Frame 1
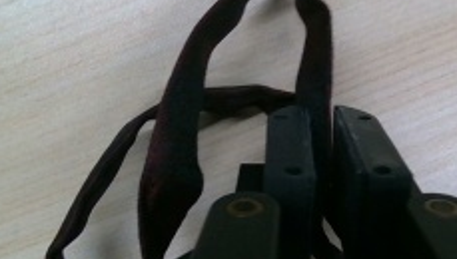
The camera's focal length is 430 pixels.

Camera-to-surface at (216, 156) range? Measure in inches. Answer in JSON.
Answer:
{"estimate_in": 4.6}
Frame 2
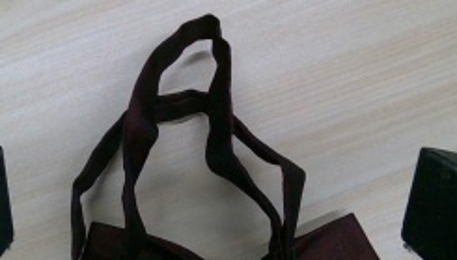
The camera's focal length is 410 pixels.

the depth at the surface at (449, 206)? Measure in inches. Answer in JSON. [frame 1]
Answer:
{"estimate_in": 2.8}
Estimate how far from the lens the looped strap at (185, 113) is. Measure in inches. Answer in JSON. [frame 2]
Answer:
{"estimate_in": 7.0}
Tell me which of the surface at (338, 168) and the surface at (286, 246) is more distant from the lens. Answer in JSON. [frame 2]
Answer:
{"estimate": "surface at (338, 168)"}
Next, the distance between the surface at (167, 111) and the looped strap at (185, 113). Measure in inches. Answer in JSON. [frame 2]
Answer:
{"estimate_in": 0.3}
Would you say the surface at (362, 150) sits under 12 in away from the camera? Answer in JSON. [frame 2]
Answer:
{"estimate": true}
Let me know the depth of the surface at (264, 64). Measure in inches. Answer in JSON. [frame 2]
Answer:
{"estimate_in": 7.5}
